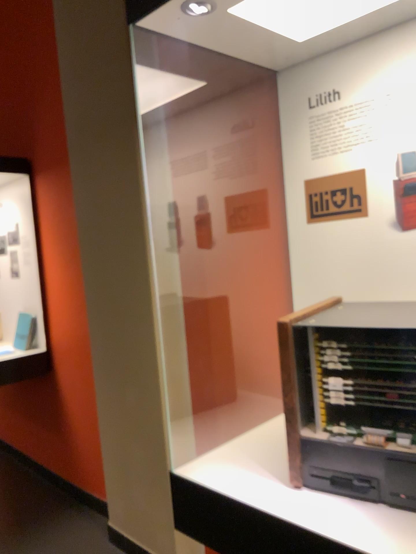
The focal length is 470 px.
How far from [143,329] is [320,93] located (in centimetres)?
116

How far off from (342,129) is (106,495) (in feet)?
6.67

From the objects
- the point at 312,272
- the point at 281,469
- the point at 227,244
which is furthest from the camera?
the point at 227,244

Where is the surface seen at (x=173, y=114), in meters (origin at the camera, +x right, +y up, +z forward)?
(-0.14, 0.65, 1.94)

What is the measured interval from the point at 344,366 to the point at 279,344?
5.7 inches

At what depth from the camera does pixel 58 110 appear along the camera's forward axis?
8.55 feet

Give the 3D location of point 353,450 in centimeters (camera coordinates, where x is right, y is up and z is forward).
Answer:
(30, -37, 96)

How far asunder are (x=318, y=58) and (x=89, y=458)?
7.86 feet

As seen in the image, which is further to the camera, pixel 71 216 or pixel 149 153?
pixel 71 216

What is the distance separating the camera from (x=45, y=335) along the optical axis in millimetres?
3102

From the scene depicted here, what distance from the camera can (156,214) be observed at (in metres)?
1.96

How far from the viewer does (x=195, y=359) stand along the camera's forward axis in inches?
78.3

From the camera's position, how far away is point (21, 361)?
9.36 feet

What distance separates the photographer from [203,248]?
3.42 ft

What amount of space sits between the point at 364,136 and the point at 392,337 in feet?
2.02

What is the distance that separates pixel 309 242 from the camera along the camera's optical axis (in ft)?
4.85

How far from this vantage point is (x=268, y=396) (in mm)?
1687

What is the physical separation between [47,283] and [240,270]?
5.15ft

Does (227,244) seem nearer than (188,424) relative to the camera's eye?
Yes

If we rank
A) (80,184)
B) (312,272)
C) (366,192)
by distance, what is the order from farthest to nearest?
1. (80,184)
2. (312,272)
3. (366,192)

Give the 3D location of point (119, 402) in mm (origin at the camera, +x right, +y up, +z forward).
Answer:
(-408, -611, 2174)

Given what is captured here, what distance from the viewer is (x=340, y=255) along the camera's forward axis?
4.59ft

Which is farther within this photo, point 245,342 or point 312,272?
point 245,342
